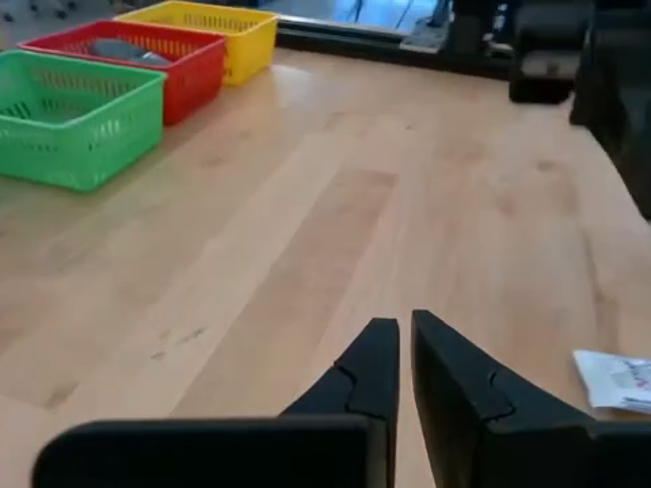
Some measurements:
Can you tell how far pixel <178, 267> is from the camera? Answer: Approximately 0.272 m.
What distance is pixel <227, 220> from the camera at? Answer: Approximately 0.310 m.
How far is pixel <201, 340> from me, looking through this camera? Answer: Approximately 0.229 m.
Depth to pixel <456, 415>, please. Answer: Approximately 0.068 m.
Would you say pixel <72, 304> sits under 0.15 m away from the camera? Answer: No.
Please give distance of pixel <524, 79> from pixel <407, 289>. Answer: Approximately 0.132 m.
